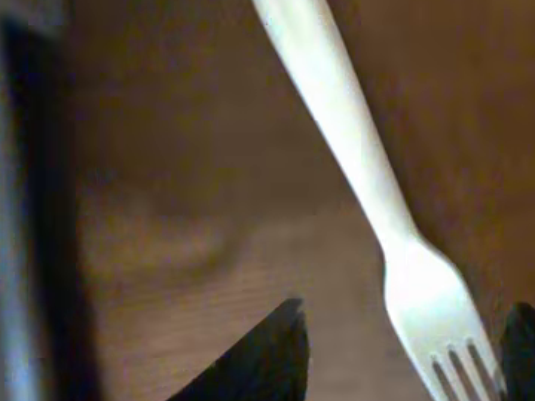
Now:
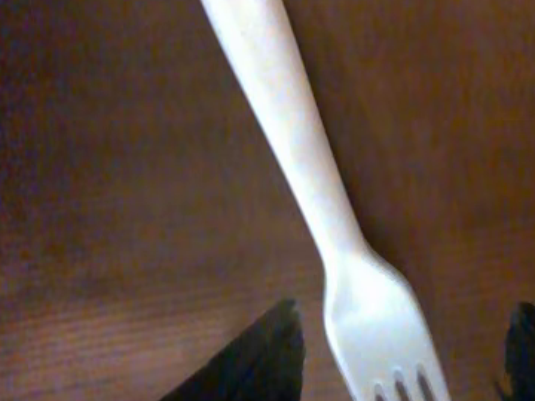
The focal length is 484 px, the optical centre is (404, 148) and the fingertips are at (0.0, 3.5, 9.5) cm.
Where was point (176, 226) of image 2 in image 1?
[260, 214]
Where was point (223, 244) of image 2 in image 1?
[302, 230]
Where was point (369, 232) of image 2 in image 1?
[420, 221]
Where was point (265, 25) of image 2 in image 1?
[319, 41]
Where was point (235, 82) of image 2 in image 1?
[296, 94]
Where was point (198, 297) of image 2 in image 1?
[285, 275]
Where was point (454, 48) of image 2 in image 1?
[494, 46]
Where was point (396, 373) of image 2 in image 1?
[449, 345]
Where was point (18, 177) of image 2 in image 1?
[124, 174]
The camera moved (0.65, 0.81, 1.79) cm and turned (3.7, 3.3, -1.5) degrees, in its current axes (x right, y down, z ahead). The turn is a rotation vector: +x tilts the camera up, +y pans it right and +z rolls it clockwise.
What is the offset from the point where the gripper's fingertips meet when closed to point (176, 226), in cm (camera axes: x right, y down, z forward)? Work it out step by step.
In image 1: (260, 214)
Lens distortion: small
Corrected for the turn = (260, 214) rotated by (-3.7, -3.3, 1.5) degrees = (225, 243)
Disparity in x = 225 - 176 = 49 px
Pixels from centre = 225 - 404 = -179 px
Depth = (focal length × move right - pixels from centre × move ahead) / disparity = (484 × 0.65 - (-179) × 1.79) / 49 = (314.6 - (-320.41)) / 49 = 635.01 / 49 = 13.0 cm
Right of the camera = (x - centre x) × depth / focal length = (176 - 404) × 13.0 / 484 = -6.1 cm
Down from the camera = (y - centre y) × depth / focal length = (226 - 148) × 13.0 / 484 = 2.1 cm
Offset = (right, down, depth) - fingertips = (-6.1, 2.1, 13.0) - (0.0, 3.5, 9.5) = (-6.1, -1.4, 3.5) cm
Between the fingers? no
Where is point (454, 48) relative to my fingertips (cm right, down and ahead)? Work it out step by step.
In image 1: (494, 46)
Lens distortion: small
Corrected for the turn = (494, 46) rotated by (-3.7, -3.3, 1.5) degrees = (467, 81)
Disparity in y = 81 - 48 = 33 px
Pixels from centre = 81 - 148 = -67 px
Depth = (focal length × move down - pixels from centre × move ahead) / disparity = (484 × 0.81 - (-67) × 1.79) / 33 = (392.04 - (-119.93)) / 33 = 511.97 / 33 = 15.5 cm
Right of the camera = (x - centre x) × depth / focal length = (454 - 404) × 15.5 / 484 = 1.6 cm
Down from the camera = (y - centre y) × depth / focal length = (48 - 148) × 15.5 / 484 = -3.2 cm
Offset = (right, down, depth) - fingertips = (1.6, -3.2, 15.5) - (0.0, 3.5, 9.5) = (1.6, -6.7, 6.0) cm
Between the fingers? no
